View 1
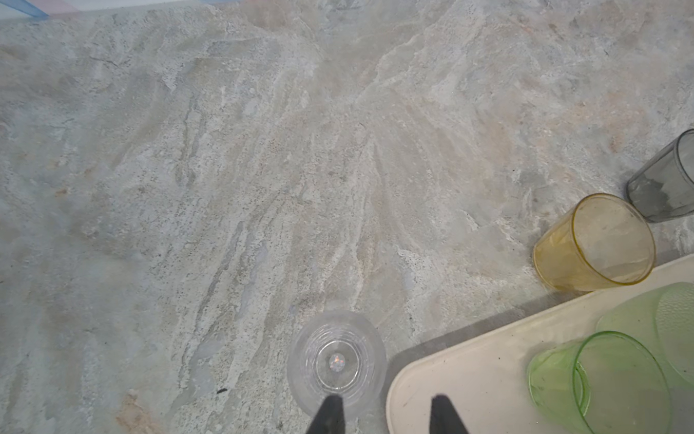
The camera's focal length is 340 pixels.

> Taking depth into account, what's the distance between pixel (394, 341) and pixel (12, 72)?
44.9cm
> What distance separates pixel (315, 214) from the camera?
34.2cm
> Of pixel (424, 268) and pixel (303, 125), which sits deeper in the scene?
pixel (303, 125)
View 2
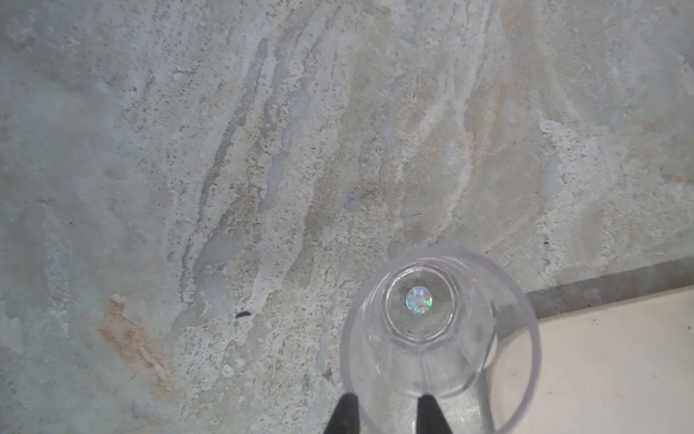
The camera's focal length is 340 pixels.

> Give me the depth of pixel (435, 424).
7.8cm
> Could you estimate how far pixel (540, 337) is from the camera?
16.7cm
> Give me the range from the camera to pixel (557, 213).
17.0cm
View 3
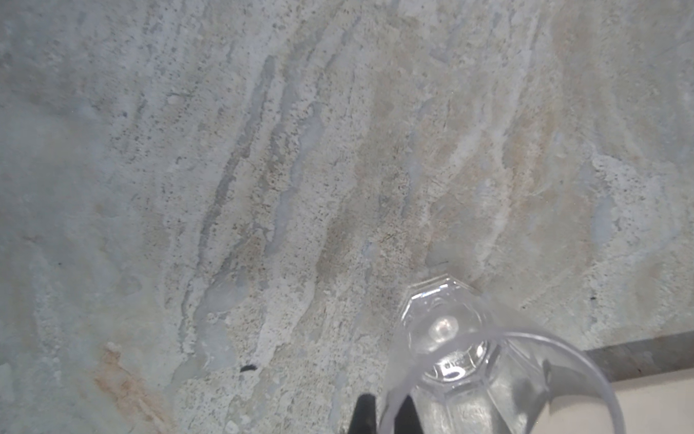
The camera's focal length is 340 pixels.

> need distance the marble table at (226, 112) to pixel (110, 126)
5.3cm
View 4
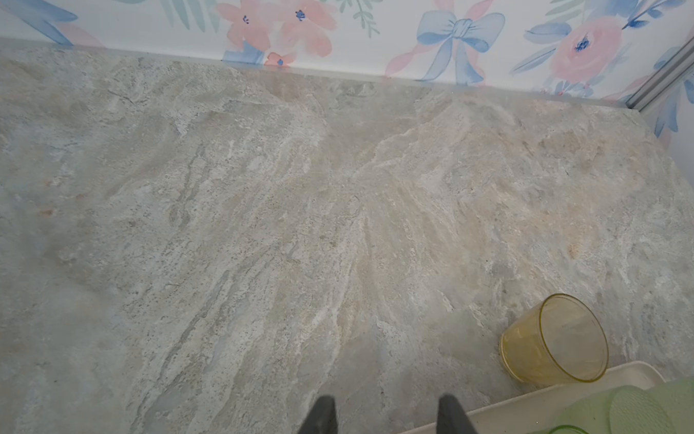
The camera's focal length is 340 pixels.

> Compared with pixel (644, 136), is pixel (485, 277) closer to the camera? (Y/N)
Y
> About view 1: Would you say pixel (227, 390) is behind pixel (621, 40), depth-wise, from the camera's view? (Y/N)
N
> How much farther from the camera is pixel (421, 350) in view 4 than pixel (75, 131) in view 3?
16.3cm
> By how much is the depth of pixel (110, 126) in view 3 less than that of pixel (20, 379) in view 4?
10.5cm
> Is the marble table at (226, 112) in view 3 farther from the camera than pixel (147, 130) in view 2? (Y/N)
N
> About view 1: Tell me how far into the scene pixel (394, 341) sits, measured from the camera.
30.2cm
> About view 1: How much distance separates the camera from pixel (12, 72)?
38.9cm
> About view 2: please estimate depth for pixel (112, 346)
19.6cm
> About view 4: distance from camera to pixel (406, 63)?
54.7cm
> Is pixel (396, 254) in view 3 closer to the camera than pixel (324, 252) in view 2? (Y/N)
Y
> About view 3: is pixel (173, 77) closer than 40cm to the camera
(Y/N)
Y
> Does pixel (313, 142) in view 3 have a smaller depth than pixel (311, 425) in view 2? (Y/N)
Y
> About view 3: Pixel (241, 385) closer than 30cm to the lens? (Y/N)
Y
